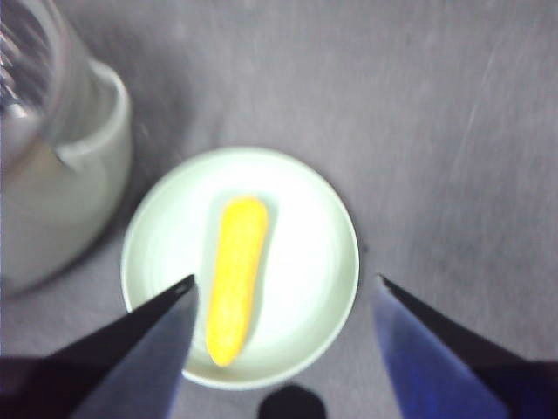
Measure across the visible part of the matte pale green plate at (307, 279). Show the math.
Real size: about 20.3 cm
Edges: (167, 175), (320, 354)
Apparent size = sqrt((320 - 167)^2 + (354 - 175)^2) = 235 px
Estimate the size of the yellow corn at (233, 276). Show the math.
Real size: about 13.7 cm
Edges: (217, 364), (249, 196)
Apparent size = sqrt((249 - 217)^2 + (364 - 196)^2) = 171 px
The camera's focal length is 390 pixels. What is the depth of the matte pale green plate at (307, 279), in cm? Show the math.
Depth = focal length * real size / apparent size = 390 * 20.3 / 235 = 33.7 cm
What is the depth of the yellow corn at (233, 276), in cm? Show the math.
Depth = focal length * real size / apparent size = 390 * 13.7 / 171 = 31.2 cm
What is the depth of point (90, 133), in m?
0.276
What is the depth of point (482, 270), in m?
0.359
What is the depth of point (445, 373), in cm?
8.5
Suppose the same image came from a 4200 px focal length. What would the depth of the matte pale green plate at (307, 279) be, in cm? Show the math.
Depth = focal length * real size / apparent size = 4200 * 20.3 / 235 = 362.8 cm
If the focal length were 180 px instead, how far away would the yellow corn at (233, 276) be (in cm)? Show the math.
Depth = focal length * real size / apparent size = 180 * 13.7 / 171 = 14.4 cm
